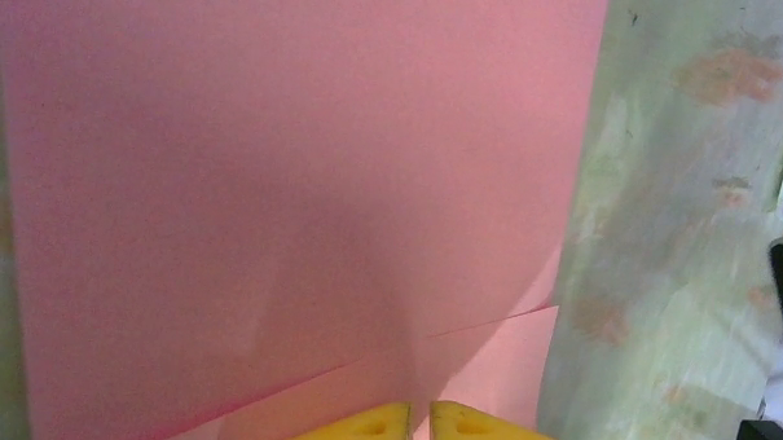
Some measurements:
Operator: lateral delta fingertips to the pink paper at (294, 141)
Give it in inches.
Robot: 0.6 in left
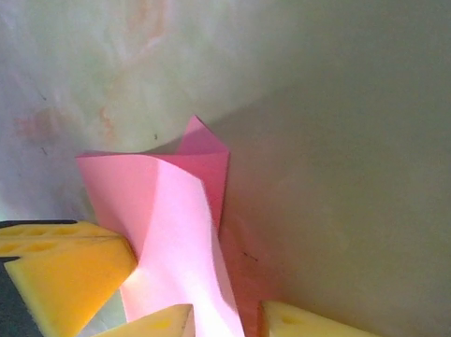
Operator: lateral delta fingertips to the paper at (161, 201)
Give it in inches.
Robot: 0.8 in left
